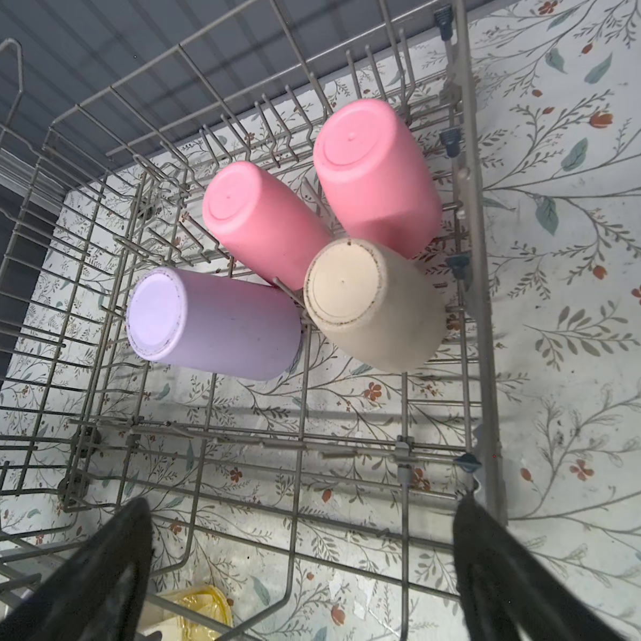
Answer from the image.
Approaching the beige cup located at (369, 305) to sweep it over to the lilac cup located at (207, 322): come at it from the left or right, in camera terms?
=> right
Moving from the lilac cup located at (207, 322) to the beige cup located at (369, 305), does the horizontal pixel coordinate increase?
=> yes
